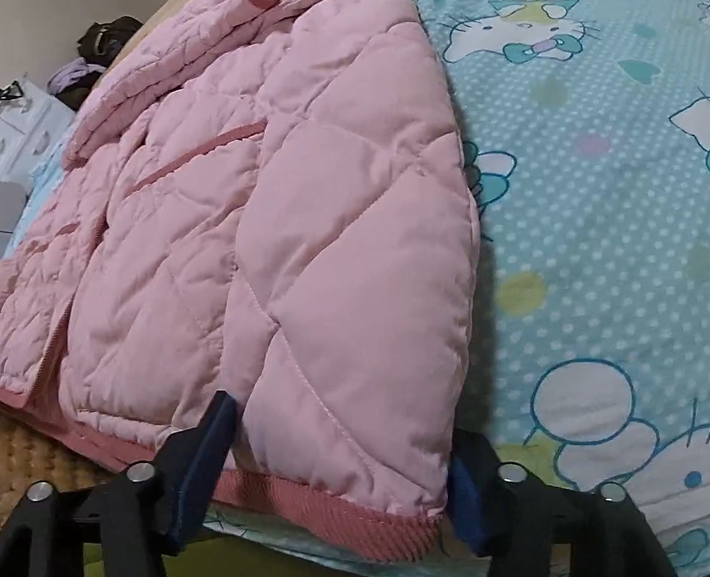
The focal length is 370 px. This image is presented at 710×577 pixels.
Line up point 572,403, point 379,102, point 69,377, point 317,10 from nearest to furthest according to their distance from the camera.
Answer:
point 572,403 < point 379,102 < point 69,377 < point 317,10

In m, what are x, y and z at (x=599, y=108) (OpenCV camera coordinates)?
(0.127, -0.094, 0.142)

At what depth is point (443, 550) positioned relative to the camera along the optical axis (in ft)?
0.336

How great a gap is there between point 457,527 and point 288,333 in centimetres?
8.0

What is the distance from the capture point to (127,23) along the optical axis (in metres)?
1.608

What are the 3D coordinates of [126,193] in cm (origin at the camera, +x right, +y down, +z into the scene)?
(-18.8, -8.3, 25.7)

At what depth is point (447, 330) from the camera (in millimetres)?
103

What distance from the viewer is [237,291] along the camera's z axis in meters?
0.145

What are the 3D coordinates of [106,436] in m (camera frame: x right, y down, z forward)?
(-0.149, 0.088, 0.172)

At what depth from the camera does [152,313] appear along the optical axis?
6.30 inches

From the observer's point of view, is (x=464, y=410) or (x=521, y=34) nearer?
(x=464, y=410)

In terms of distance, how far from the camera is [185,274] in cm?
15.9

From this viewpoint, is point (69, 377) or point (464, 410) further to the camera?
point (69, 377)

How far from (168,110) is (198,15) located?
0.487ft

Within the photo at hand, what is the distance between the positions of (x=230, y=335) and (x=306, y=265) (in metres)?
0.042

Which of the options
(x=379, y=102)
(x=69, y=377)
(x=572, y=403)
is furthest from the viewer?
(x=69, y=377)

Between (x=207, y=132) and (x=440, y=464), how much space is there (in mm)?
238

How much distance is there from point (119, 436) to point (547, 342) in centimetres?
21.6

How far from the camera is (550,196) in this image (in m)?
0.139

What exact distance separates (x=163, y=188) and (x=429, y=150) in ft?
0.567

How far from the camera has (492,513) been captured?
2.67 inches

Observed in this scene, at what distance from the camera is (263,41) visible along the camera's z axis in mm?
274

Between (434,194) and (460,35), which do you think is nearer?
(434,194)
